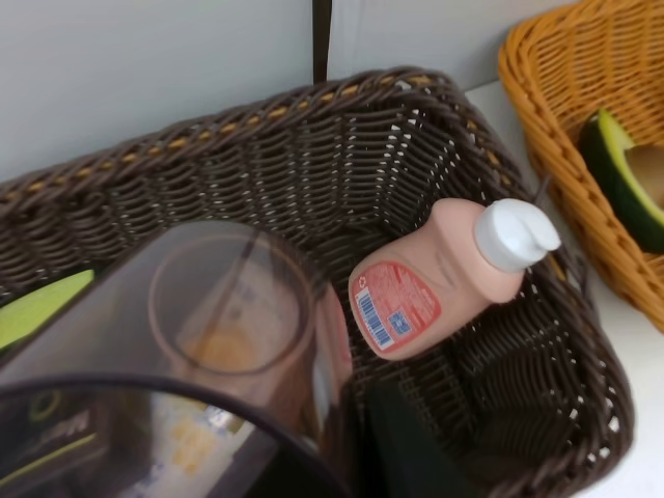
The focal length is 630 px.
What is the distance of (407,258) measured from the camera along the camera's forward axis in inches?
12.19

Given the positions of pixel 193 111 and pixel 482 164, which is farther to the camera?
pixel 193 111

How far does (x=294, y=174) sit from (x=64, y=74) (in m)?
0.138

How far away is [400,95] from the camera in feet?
1.095

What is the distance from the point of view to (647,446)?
0.340m

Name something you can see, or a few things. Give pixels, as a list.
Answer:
- cup (213,332)

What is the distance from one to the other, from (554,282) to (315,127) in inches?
5.69

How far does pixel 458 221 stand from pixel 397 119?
88 mm

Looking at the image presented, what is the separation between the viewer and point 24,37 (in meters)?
0.325

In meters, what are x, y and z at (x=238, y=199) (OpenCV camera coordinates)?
(-0.054, -0.027, 0.357)

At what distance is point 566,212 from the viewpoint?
0.379 m

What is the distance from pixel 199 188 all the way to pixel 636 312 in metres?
0.259

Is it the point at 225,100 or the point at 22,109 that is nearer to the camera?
the point at 22,109

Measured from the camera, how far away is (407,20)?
40.9cm

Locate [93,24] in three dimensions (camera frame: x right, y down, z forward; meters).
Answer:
(-0.125, -0.117, 0.334)

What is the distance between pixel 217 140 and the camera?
0.320 meters

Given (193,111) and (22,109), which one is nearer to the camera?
(22,109)

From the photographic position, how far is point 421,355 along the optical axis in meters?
0.351
